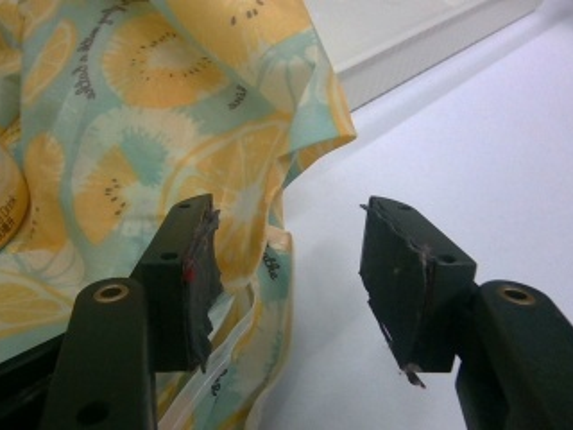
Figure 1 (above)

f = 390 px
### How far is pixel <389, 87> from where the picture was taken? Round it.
23 centimetres.

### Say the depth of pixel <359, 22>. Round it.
28 centimetres.

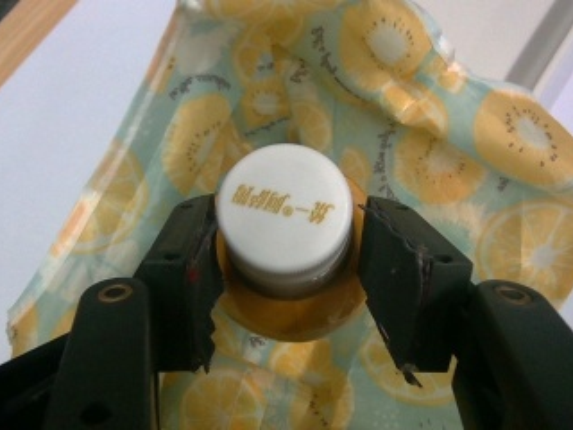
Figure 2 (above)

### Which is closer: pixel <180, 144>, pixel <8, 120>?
Pixel <180, 144>.

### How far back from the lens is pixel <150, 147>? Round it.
16 centimetres.

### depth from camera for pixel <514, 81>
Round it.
27 centimetres.

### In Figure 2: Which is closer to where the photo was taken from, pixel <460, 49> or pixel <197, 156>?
Pixel <197, 156>.

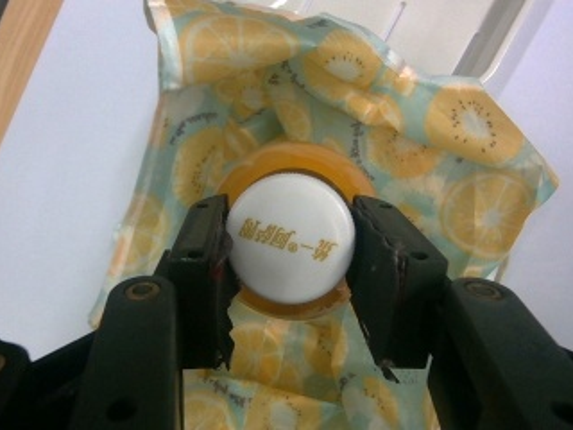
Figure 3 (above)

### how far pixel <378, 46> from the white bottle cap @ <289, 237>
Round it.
13 centimetres.

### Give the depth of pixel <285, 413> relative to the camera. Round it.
23 centimetres.

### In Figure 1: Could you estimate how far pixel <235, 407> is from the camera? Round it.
11 centimetres.

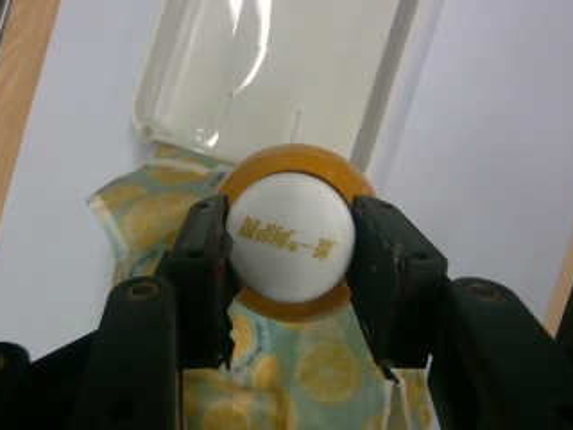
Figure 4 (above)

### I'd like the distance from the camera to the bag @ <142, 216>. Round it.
21 centimetres.

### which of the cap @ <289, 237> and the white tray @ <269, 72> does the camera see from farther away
The white tray.

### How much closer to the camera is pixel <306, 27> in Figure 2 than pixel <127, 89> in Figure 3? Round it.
14 centimetres.

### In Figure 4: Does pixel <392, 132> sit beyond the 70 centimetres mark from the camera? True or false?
False.

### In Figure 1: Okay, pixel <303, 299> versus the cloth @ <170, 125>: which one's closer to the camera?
The cloth @ <170, 125>.

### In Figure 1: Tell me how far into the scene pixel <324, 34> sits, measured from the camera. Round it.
27 centimetres.

